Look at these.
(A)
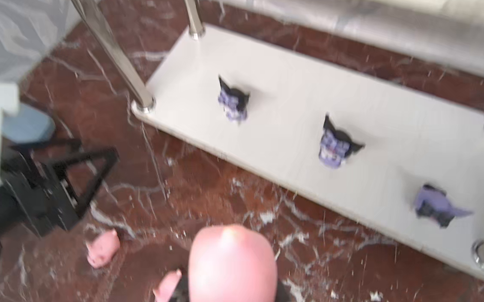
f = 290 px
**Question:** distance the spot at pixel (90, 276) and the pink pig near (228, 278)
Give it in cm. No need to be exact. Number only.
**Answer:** 41

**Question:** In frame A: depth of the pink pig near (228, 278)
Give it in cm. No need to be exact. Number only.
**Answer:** 8

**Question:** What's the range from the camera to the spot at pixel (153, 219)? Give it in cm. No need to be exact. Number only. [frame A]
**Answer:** 43

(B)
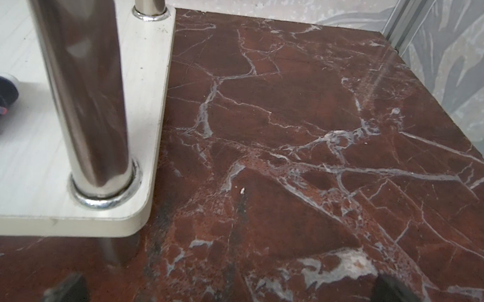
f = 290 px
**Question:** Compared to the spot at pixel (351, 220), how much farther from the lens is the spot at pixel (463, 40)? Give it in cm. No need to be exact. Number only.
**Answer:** 16

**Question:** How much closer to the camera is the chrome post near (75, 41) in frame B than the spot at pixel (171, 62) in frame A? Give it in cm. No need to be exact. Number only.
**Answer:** 40

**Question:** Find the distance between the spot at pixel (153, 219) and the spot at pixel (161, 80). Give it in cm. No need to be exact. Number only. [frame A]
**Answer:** 20

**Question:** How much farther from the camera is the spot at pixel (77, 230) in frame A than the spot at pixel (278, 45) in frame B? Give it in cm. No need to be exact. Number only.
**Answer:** 6

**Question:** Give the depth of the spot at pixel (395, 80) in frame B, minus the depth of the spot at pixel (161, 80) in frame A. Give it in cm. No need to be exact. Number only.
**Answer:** -10

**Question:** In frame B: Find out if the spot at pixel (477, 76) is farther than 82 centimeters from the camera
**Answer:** Nope

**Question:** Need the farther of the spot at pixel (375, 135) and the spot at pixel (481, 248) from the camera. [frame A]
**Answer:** spot at pixel (375, 135)

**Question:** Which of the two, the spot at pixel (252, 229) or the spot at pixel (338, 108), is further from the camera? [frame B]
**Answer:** spot at pixel (338, 108)

